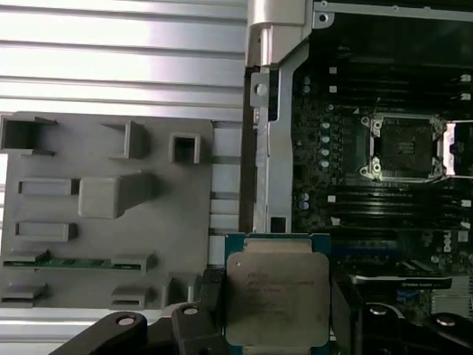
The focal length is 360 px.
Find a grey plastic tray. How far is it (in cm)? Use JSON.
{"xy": [104, 210], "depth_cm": 25.0}
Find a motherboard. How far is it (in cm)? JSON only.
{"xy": [329, 156], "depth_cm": 38.7}
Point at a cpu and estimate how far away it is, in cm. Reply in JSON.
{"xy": [276, 300], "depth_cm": 14.7}
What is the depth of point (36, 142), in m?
0.385
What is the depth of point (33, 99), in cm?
39.5
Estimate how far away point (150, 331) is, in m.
0.107
